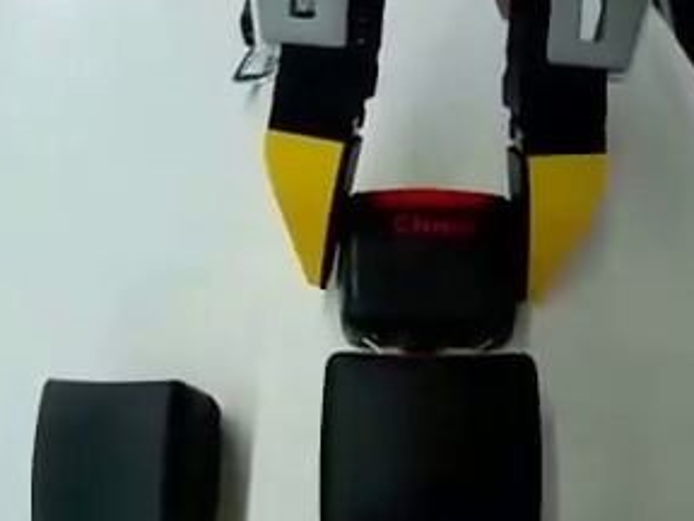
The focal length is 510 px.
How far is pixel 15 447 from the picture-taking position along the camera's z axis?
5.55 inches

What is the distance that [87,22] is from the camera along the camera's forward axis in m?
0.299

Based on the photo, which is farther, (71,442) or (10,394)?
(10,394)

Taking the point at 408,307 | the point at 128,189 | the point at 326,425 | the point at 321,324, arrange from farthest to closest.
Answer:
the point at 128,189 > the point at 321,324 > the point at 408,307 > the point at 326,425

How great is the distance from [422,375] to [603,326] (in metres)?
0.071

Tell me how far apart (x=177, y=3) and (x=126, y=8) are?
0.045 m

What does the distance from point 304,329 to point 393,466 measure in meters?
0.062

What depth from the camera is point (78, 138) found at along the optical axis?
0.727 ft

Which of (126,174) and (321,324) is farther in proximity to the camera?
(126,174)

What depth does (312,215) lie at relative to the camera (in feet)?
0.438

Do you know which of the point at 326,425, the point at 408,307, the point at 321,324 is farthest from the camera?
the point at 321,324

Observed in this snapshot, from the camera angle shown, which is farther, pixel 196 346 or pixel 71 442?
pixel 196 346

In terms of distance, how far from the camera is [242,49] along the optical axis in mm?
240

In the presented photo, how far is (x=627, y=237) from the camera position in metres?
0.157

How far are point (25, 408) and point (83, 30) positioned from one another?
264mm

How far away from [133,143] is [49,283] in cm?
7.2

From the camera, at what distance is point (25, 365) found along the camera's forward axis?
0.517 ft

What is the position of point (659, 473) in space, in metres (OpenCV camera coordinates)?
(0.086, 0.058, 0.114)

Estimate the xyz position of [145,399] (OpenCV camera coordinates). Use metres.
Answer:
(-0.050, 0.032, 0.114)

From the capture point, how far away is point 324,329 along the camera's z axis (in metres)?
0.151

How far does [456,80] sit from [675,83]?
11.2cm

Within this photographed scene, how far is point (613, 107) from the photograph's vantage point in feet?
0.635

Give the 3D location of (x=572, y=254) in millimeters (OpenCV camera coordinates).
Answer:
(73, -3, 155)
